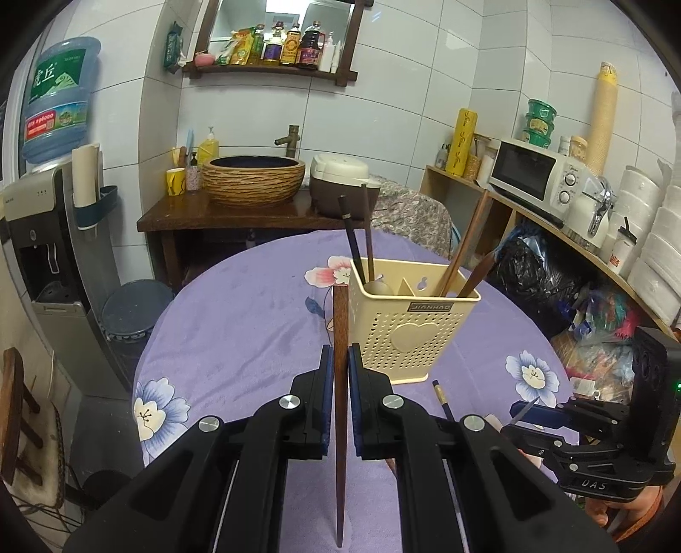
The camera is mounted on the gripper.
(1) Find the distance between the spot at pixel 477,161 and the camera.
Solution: 106.0cm
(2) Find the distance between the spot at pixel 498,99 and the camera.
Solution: 90.3cm
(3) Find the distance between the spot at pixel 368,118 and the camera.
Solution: 107.5cm
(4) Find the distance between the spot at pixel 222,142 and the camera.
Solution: 96.1cm
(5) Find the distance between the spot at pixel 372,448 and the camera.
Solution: 6.6cm
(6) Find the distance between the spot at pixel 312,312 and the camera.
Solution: 43.0cm
